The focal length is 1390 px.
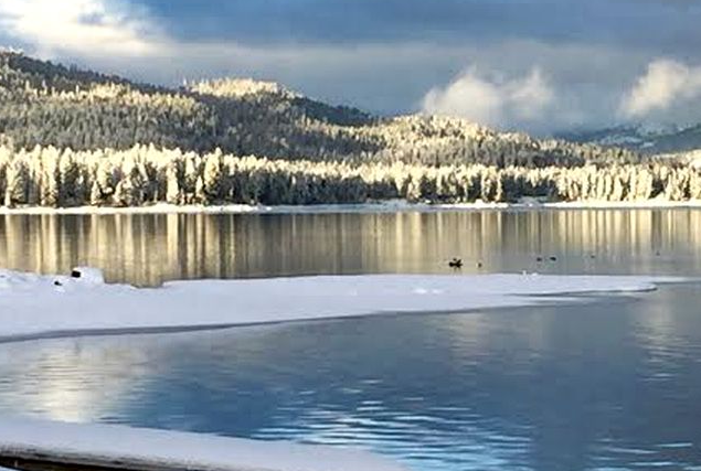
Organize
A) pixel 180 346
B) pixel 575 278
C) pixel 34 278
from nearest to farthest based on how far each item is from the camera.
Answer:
pixel 180 346 → pixel 34 278 → pixel 575 278

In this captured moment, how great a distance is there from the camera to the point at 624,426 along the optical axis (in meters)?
32.3

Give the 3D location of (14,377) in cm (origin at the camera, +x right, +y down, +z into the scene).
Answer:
(-955, 406, 3978)

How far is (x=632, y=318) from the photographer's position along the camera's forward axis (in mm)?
56618

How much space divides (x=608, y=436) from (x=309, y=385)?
10421mm

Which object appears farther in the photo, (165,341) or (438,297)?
(438,297)

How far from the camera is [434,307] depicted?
200ft

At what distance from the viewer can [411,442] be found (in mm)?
30268

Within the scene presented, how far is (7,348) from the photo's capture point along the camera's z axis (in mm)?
46935

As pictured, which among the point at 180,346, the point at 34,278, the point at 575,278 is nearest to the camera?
the point at 180,346

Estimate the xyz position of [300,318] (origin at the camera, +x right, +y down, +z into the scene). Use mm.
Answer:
(-2011, 3362, 56354)

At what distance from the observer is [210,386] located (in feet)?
126

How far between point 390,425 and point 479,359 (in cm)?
1221

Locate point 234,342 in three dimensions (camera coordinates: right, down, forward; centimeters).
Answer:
(-405, 375, 4864)

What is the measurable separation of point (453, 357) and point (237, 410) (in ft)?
39.1

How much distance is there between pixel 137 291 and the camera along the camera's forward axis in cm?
6195

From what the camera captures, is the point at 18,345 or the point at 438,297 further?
the point at 438,297

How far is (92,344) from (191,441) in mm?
30894

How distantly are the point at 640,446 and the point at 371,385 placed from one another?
1058cm

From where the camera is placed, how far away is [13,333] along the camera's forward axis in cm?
5027

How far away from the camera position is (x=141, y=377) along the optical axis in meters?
40.1

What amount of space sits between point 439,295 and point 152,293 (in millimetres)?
13979
